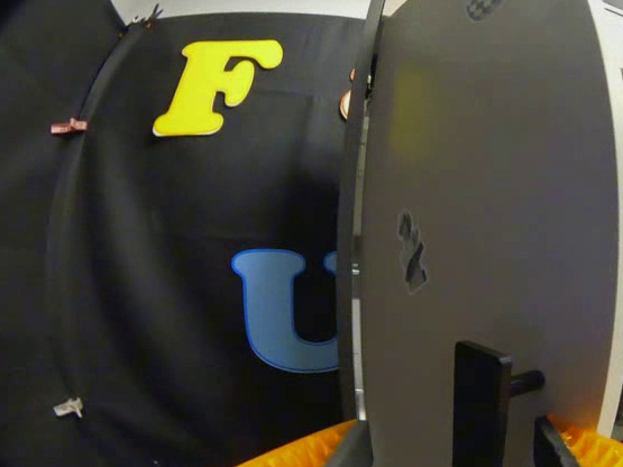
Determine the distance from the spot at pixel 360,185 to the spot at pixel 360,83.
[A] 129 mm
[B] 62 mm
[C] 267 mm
[A] 129 mm
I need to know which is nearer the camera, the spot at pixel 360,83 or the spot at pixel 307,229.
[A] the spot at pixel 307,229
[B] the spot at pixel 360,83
[B] the spot at pixel 360,83
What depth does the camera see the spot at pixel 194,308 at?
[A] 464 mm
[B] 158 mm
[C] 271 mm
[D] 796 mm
[D] 796 mm
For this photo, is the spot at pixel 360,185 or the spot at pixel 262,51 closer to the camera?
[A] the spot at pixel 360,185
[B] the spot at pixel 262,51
[A] the spot at pixel 360,185
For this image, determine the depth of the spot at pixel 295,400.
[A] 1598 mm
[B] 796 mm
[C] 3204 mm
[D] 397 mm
[B] 796 mm
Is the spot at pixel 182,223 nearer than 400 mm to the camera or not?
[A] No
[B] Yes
[A] No
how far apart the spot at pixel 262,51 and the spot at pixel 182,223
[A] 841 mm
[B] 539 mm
[B] 539 mm
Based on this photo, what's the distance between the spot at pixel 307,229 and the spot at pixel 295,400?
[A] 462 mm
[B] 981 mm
[A] 462 mm
